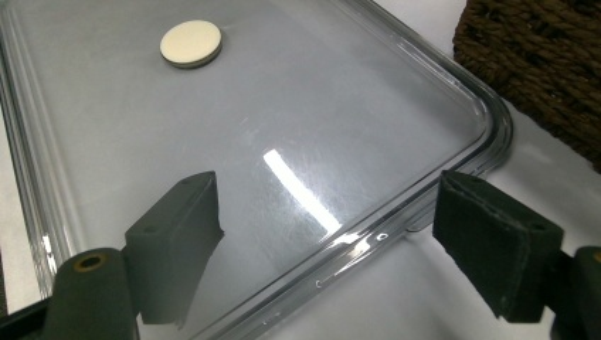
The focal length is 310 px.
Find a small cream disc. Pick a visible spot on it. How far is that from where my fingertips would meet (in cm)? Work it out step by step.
Where the fingertips would meet: at (324, 187), depth: about 11.2 cm
Small cream disc: at (190, 43), depth: about 17.5 cm
Forward = object depth - fingertip depth = 17.5 - 11.2 = 6.3 cm
Right of the fingertips: about -7.1 cm
Down from the fingertips: about -7.8 cm
Straight-line distance = sqrt(forward^2 + right^2 + down^2) = sqrt(6.3^2 + (-7.1)^2 + (-7.8)^2) = 12.3 cm
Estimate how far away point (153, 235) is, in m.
0.064
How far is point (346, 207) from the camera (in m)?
0.125
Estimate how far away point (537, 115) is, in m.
0.134
